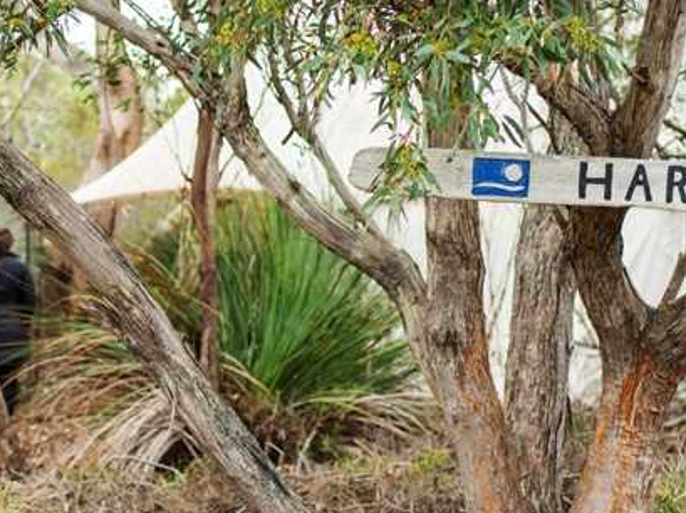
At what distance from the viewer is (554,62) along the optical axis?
491 centimetres

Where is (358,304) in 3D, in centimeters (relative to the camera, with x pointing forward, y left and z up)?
(987, -9, -29)

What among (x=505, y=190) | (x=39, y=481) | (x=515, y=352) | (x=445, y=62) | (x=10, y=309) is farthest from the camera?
(x=10, y=309)

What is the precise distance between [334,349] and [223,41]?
4.90 meters

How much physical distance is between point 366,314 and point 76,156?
897 inches

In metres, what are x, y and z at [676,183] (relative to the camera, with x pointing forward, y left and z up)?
(5.35, -1.07, 0.23)

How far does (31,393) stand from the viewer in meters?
11.2

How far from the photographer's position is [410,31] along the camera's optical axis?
15.1 ft

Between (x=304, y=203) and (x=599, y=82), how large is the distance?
1.10m

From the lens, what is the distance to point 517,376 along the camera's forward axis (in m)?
6.52

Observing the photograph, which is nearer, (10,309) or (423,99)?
(423,99)

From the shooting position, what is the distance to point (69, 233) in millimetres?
5621

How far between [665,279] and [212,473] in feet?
18.2

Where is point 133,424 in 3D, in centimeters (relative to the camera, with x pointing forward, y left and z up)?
(896, 115, -92)

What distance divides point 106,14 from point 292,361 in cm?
420

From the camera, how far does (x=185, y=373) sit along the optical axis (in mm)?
5751

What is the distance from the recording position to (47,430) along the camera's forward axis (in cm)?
1016

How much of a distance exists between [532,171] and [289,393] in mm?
4549

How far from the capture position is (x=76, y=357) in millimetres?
10150

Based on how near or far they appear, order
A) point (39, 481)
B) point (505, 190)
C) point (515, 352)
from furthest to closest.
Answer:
point (39, 481)
point (515, 352)
point (505, 190)

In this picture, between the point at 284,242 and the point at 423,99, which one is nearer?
the point at 423,99

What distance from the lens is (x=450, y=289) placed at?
19.4ft

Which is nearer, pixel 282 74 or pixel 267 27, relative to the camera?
pixel 267 27
